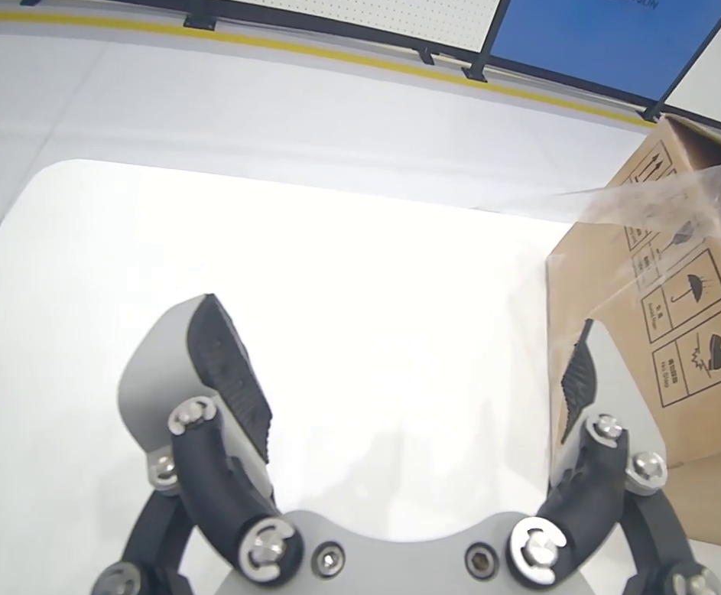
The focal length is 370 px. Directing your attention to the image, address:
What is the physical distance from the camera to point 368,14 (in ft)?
6.107

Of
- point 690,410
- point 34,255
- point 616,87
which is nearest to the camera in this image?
point 690,410

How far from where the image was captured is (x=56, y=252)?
0.900 ft

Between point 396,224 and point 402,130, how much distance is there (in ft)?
4.733

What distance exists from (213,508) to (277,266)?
24.7cm

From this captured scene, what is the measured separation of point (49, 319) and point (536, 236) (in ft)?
1.380

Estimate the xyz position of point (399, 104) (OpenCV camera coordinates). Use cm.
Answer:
(18.4, -92.6, 173.9)

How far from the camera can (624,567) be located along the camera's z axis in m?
0.205

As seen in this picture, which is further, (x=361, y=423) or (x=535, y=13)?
(x=535, y=13)

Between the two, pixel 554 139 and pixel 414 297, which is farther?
pixel 554 139

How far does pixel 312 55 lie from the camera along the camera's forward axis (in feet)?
5.980

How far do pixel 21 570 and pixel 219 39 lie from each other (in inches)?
82.59

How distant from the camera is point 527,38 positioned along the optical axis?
2.000 metres

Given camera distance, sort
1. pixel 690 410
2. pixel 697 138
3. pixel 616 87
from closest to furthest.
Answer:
pixel 690 410
pixel 697 138
pixel 616 87

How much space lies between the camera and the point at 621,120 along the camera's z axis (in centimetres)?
229.7

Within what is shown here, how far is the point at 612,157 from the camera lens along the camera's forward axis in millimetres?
1926

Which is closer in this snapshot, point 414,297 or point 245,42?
point 414,297

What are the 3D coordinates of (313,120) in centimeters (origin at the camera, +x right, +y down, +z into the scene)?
(-19.2, -72.0, 151.2)

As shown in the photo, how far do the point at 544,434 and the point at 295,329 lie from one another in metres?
0.199

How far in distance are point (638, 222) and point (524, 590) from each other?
23.5 cm

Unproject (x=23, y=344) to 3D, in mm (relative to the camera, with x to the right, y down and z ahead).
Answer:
(-205, 29, 234)

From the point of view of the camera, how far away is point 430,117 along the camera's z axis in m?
1.729

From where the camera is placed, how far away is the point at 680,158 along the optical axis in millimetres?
191
